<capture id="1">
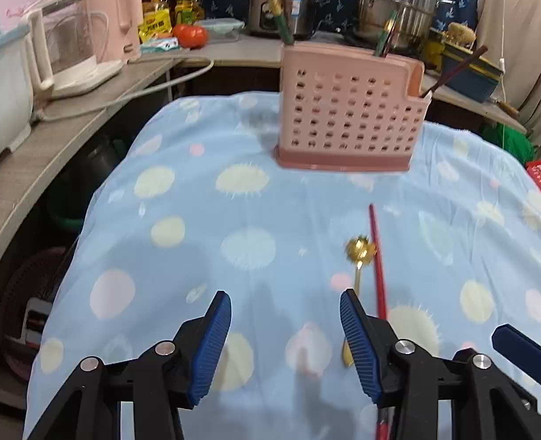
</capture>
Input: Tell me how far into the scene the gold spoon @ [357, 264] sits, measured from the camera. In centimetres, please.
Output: 23.4 centimetres
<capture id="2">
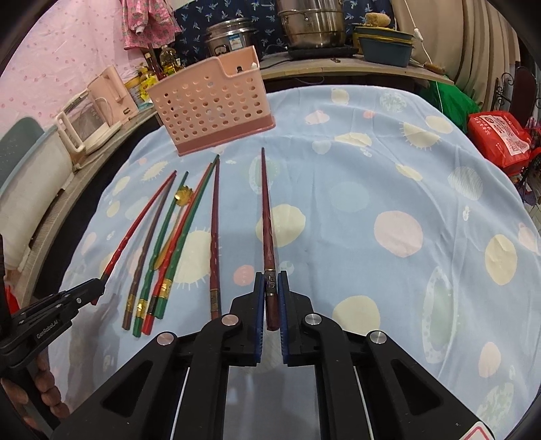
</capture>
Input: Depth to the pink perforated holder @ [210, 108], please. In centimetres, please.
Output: 28.0 centimetres
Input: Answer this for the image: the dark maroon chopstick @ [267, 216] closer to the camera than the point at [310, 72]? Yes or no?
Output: Yes
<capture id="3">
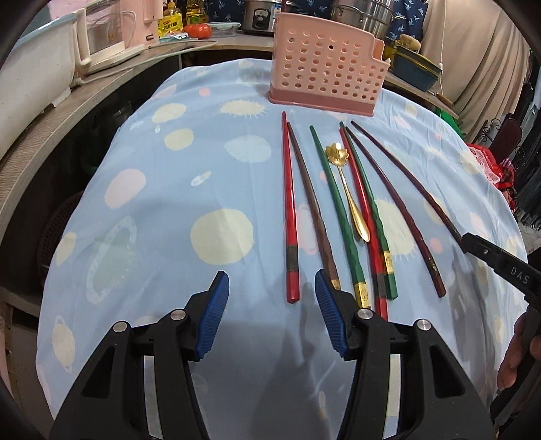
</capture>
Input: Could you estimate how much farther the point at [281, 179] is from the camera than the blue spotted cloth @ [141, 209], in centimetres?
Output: 3.8 centimetres
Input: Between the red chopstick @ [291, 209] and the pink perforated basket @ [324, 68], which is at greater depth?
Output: The pink perforated basket
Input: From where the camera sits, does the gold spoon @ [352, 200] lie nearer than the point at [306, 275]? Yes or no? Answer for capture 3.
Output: No
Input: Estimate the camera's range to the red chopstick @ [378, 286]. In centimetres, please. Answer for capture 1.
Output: 21.7 centimetres
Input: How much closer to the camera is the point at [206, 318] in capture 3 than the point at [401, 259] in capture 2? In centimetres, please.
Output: 6.4 centimetres
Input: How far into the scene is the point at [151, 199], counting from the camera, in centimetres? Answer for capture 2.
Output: 26.9 centimetres
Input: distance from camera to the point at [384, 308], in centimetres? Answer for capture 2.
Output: 12.5 centimetres
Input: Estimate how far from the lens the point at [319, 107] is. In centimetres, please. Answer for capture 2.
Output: 32.3 centimetres
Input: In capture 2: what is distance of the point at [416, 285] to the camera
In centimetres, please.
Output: 12.6 centimetres
